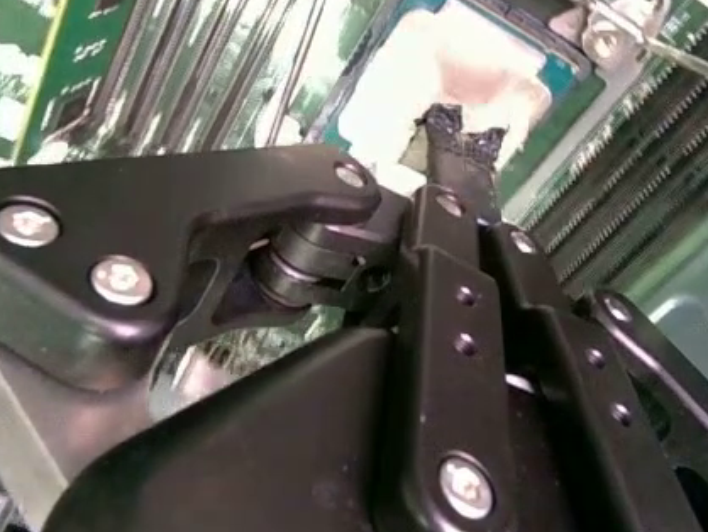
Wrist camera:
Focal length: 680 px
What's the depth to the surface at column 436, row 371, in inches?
3.0 in.
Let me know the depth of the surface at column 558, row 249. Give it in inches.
7.7 in.
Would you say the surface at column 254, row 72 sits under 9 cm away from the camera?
No.
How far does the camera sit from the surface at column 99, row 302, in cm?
6.9 cm.
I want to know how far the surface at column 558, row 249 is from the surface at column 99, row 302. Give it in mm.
153 mm.
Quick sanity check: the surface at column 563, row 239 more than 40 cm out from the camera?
No.
